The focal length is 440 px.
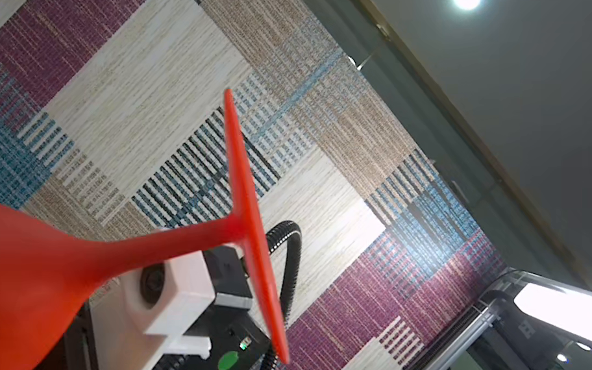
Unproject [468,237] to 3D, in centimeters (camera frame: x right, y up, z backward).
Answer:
(31.1, -9.4, -90.0)

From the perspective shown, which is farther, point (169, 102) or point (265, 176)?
point (265, 176)

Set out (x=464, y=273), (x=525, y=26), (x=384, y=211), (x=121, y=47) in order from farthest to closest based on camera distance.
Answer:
(x=525, y=26) > (x=464, y=273) > (x=384, y=211) > (x=121, y=47)

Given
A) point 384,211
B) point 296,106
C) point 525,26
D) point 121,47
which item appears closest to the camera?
point 121,47

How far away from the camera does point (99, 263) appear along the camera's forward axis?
11.6cm

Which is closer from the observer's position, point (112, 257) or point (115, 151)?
point (112, 257)

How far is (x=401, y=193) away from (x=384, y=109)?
14.5cm

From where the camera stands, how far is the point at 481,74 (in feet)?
8.102

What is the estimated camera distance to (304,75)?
779mm

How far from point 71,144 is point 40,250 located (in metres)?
0.652

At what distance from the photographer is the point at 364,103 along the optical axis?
81.3 centimetres

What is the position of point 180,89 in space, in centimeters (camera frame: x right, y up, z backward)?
(-19.9, 15.2, -72.4)

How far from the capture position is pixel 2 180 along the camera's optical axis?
2.140ft

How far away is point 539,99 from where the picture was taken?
2.339 meters

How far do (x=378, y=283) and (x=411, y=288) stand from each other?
0.066 metres

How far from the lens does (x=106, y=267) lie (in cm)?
11.6

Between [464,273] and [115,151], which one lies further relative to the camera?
[464,273]

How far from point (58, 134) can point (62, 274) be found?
0.662 metres

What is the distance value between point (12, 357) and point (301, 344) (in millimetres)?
752

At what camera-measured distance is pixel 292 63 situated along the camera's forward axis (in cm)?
77.2

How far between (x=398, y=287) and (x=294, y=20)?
1.607 ft

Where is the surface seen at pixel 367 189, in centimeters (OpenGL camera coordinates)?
(11.7, -0.8, -82.8)

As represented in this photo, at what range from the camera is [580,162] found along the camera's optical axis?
8.015 feet
